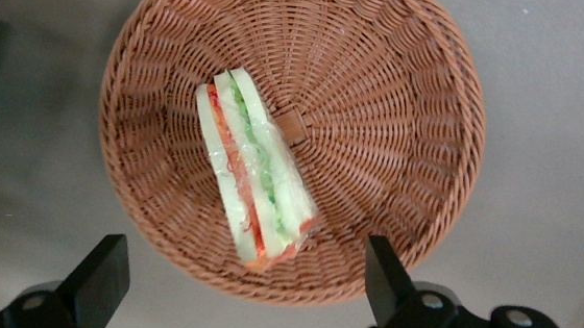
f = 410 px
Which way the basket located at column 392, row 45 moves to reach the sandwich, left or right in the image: left.
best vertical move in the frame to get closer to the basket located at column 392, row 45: up
